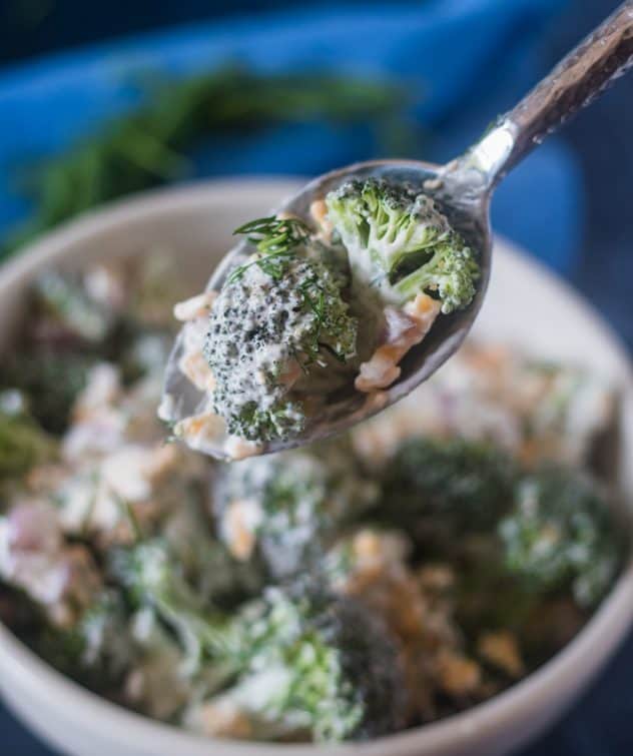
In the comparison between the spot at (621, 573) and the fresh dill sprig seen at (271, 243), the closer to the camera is the fresh dill sprig seen at (271, 243).
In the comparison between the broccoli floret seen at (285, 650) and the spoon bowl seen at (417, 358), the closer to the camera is the spoon bowl.
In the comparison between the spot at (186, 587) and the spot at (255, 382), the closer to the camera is the spot at (255, 382).
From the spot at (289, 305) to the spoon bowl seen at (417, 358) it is 0.031 m.
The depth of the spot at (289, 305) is 0.236 m.
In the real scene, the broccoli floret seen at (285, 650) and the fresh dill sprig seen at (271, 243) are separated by 0.089 m, point to point.
